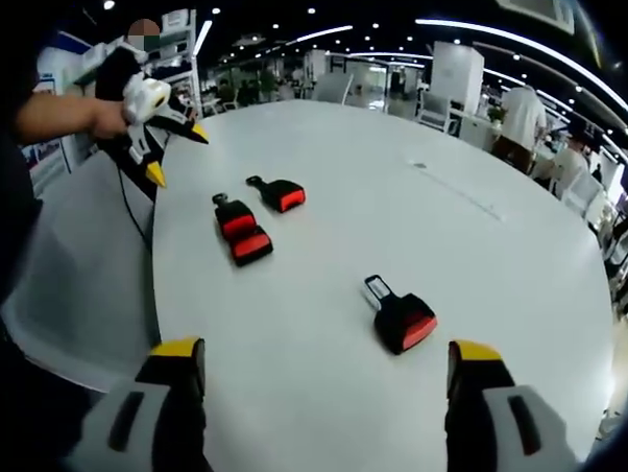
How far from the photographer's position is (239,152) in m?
0.588

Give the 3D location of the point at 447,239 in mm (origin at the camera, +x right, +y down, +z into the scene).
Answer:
(200, 3, 290)

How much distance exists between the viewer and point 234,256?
9.72 inches

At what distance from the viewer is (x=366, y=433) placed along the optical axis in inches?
4.68

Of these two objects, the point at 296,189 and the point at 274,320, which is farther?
the point at 296,189

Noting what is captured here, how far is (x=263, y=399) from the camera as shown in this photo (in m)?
0.145

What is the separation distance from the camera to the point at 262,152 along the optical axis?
569mm

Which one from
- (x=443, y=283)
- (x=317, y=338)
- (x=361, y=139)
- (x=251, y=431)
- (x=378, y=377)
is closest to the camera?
(x=251, y=431)

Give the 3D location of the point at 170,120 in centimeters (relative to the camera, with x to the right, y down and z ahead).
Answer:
(-24.6, -20.2, 28.3)

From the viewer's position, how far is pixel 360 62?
14.446 ft

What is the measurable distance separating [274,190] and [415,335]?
286mm

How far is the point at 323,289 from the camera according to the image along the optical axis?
0.766 feet

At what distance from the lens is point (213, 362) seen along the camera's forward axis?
167mm

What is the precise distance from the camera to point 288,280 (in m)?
0.244

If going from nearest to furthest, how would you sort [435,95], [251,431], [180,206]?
[251,431]
[180,206]
[435,95]

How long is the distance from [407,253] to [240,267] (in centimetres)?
21.4

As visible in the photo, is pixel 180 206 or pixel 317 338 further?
pixel 180 206

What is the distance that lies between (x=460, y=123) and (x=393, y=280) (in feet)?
10.842

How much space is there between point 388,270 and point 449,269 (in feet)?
0.286

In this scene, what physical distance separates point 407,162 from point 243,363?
554 mm

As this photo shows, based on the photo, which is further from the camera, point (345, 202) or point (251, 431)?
point (345, 202)

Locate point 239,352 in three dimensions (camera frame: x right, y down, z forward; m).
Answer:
(-0.071, 0.108, 0.178)

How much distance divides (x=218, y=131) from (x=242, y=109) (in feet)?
2.626
